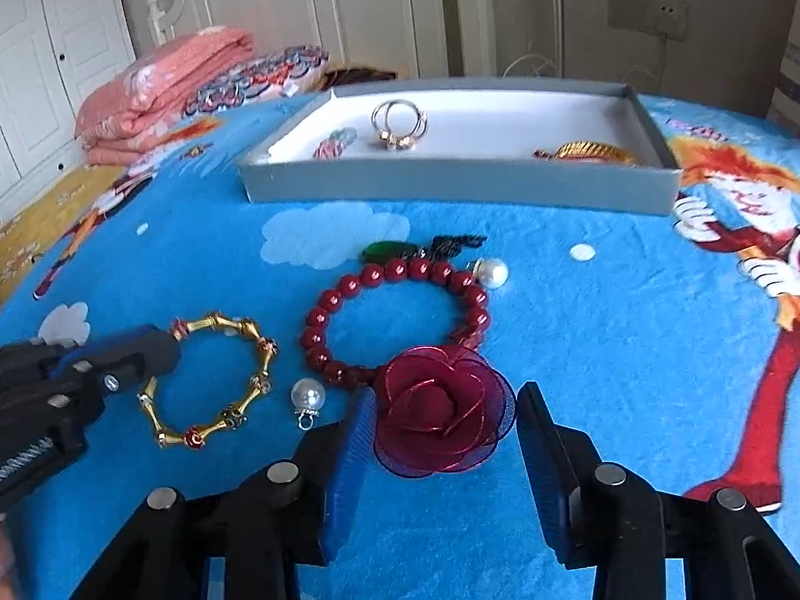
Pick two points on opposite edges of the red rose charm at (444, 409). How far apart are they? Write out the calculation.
Real span ≈ 3.7 cm
Endpoints: (444, 347), (444, 472)
Apparent span = 472 - 347 = 125 px
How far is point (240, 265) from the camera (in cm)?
22.4
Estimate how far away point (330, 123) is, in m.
0.35
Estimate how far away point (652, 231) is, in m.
0.21
